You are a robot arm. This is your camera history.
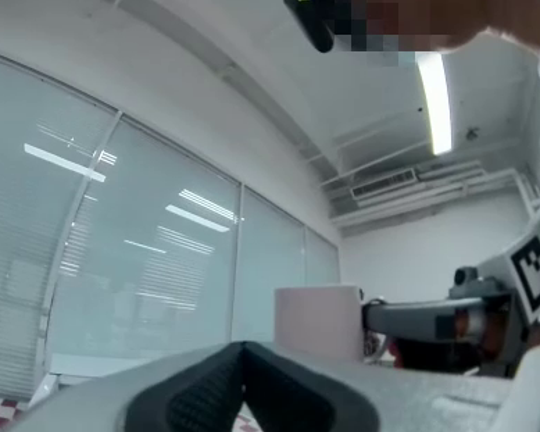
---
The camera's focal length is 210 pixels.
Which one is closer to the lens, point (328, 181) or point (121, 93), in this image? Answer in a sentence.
Of point (328, 181) and point (121, 93), the camera is closer to point (121, 93).
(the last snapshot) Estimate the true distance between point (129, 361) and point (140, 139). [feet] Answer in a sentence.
Taking depth into account, point (129, 361) and point (140, 139) are 4.9ft apart.
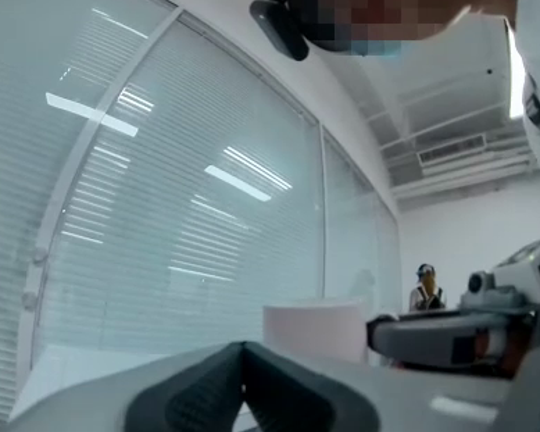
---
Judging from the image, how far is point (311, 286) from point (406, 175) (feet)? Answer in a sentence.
Point (311, 286) and point (406, 175) sit about 11.0ft from each other.
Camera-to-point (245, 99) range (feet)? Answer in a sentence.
The camera sees point (245, 99) at a depth of 3.4ft.
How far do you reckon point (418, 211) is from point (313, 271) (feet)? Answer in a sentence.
Measured point to point, point (418, 211) and point (313, 271) are 10.6ft apart.
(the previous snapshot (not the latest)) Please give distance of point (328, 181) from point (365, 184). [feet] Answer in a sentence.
The actual distance between point (328, 181) and point (365, 184) is close to 2.0ft.
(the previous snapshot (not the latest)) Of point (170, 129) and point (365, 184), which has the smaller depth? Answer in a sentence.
For point (170, 129) versus point (365, 184), closer to the camera is point (170, 129).
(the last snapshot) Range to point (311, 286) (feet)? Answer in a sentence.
Along the camera's viewing axis, point (311, 286) is 3.6ft out.
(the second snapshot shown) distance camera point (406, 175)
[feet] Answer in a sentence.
Point (406, 175) is at a depth of 11.3ft.
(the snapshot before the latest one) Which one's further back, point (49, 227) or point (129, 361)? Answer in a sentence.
Of point (49, 227) and point (129, 361), the more remote from the camera is point (129, 361).
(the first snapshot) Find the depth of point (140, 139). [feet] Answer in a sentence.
Relative to the camera, point (140, 139) sits at a depth of 4.3ft.
